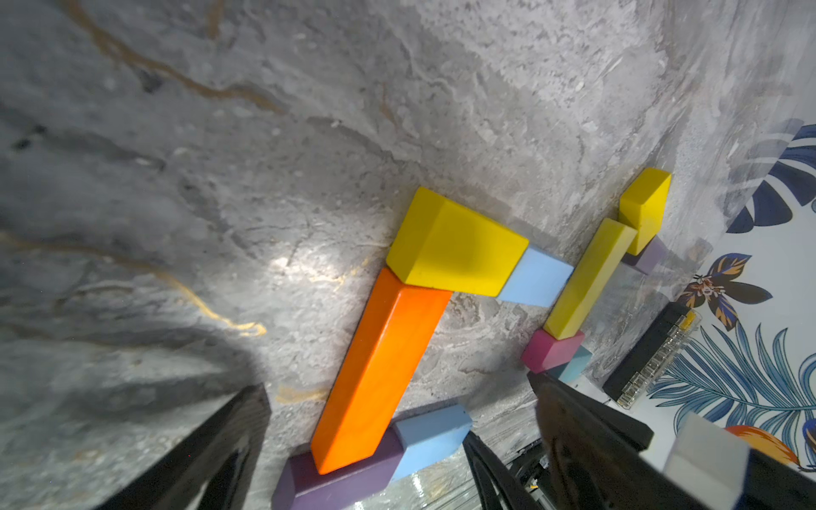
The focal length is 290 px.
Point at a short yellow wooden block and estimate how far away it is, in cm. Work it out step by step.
Location: (454, 250)
Opposite edges: (439, 288), (475, 212)
Size in pixels = √((475 - 439)² + (288 - 212)²) = 84 px
True size ≈ 3.0 cm
Distance from the camera = focal length · true size / size in pixels = 290 · 3.0 / 84 = 10.4 cm
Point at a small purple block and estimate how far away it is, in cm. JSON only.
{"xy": [307, 489], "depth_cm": 12.2}
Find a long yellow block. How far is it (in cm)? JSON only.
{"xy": [610, 241], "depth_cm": 19.6}
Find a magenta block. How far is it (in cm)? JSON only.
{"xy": [548, 353], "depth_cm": 21.3}
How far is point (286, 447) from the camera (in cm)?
12.5
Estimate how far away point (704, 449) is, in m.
0.142
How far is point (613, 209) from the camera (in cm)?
19.9
